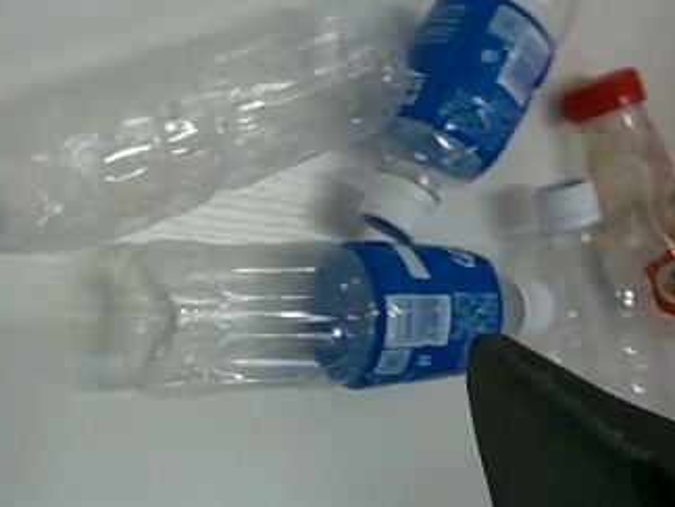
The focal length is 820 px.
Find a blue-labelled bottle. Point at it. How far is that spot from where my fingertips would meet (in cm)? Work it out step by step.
Where the fingertips would meet: at (221, 351), depth ≈ 14.9 cm
Blue-labelled bottle: at (482, 51), depth ≈ 35.7 cm
Ahead = object depth − fingertip depth = 35.7 − 14.9 = 20.8 cm
Right of the fingertips ≈ 10.6 cm
Down from the fingertips ≈ -10.9 cm
Distance = √(ahead² + right² + down²) = √(20.8² + 10.6² + (-10.9)²) = 25.8 cm
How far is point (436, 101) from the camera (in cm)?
35.7
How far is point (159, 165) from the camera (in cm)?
35.7
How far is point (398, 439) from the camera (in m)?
0.411
